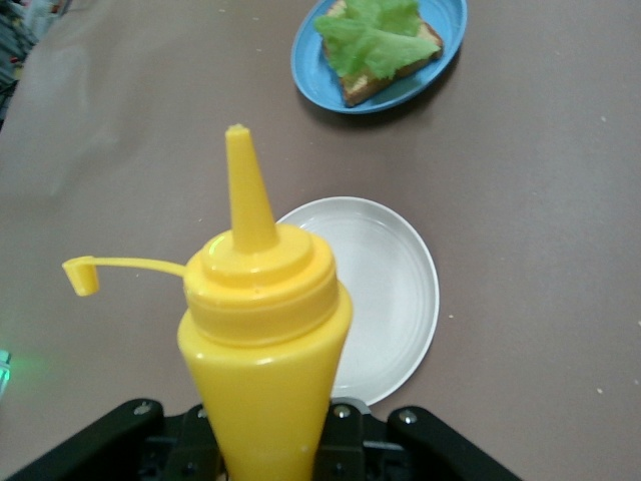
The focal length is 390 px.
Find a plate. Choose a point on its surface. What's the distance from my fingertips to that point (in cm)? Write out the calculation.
Where the fingertips would meet: at (297, 383), depth ≈ 16.4 cm
Plate: at (384, 260), depth ≈ 36.6 cm
Forward = object depth - fingertip depth = 36.6 - 16.4 = 20.2 cm
Right of the fingertips ≈ 6.8 cm
Down from the fingertips ≈ -4.3 cm
Total distance = sqrt(forward^2 + right^2 + down^2) = sqrt(20.2^2 + 6.8^2 + (-4.3)^2) = 21.7 cm
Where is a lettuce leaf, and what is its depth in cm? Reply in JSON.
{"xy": [373, 37], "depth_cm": 40.5}
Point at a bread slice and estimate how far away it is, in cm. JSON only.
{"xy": [362, 85], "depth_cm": 41.0}
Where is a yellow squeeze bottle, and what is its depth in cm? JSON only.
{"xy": [265, 321], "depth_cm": 8.7}
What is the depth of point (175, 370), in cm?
43.2
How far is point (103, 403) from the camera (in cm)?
45.9
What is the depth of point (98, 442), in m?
0.093
